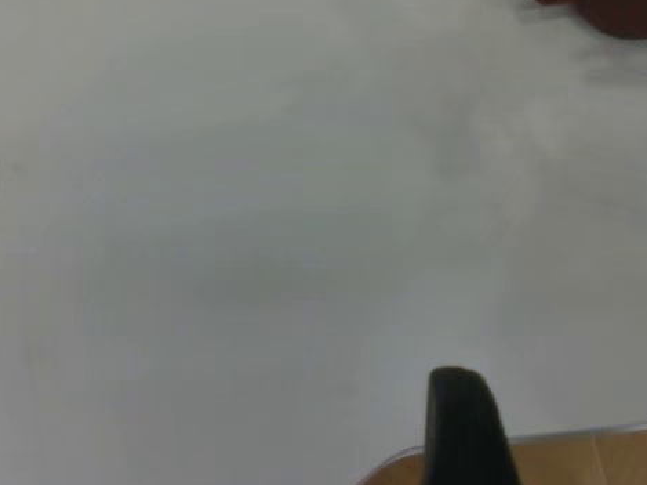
Seen from the camera, point (465, 452) lies at a depth of 0.099 m.
The camera is separated from point (3, 73) by 0.575 m.
Between point (42, 372) and point (465, 452), the distance is 0.430 m.
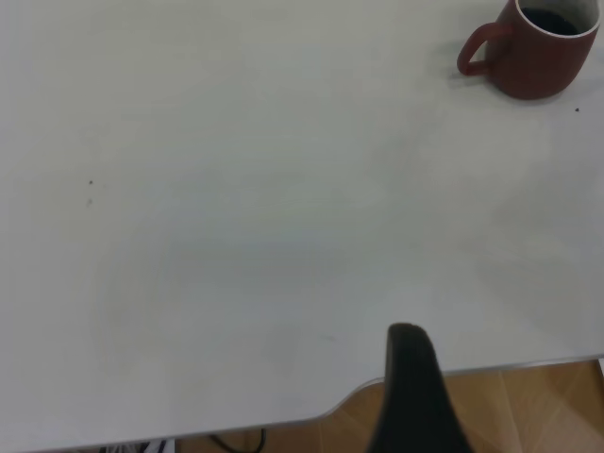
Seen from the camera, point (461, 161) lies at a depth of 0.558 m.
The camera is separated from the red cup at pixel (532, 52) by 0.526 m.
Between point (209, 318) and the red cup at pixel (532, 52), the distance is 0.372 m.
